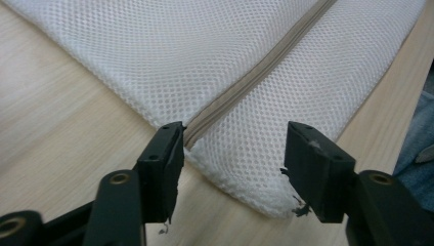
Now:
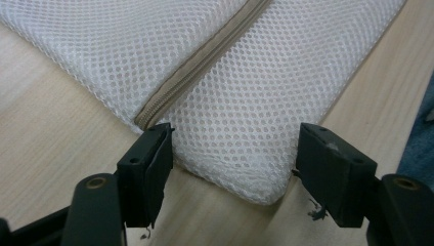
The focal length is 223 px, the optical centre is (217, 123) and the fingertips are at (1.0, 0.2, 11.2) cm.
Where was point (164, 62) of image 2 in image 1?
[205, 93]
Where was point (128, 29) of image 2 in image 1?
[174, 66]
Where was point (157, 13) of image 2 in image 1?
[198, 57]
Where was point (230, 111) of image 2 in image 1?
[252, 140]
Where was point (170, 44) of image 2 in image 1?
[209, 80]
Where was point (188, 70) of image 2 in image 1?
[223, 101]
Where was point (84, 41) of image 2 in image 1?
[138, 73]
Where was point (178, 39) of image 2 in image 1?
[216, 77]
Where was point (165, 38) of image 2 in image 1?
[205, 76]
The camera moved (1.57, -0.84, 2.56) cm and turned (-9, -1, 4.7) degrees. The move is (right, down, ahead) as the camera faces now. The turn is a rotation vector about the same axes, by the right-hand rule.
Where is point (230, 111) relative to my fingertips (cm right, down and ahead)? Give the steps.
In image 1: (252, 140)
Lens distortion: small
Corrected for the turn = (252, 140) rotated by (9, 1, -4.7) degrees = (256, 102)
Parallax in x = 256 - 230 = 26 px
Pixels from centre = 256 - 217 = 39 px
Depth = (focal length * move right - pixels from centre * move ahead) / parallax = (223 * 1.57 - 39 * 2.56) / 26 = (350.11 - 99.84) / 26 = 250.27 / 26 = 9.6 cm
Right of the camera = (x - centre x) * depth / focal length = (230 - 217) * 9.6 / 223 = 0.6 cm
Down from the camera = (y - centre y) * depth / focal length = (111 - 123) * 9.6 / 223 = -0.5 cm
From the fingertips = (right, down, depth) - fingertips = (0.6, -0.5, 9.6) - (1.0, 0.2, 11.2) = (-0.4, -0.7, -1.6) cm
Is that point where the fingertips would close? maybe
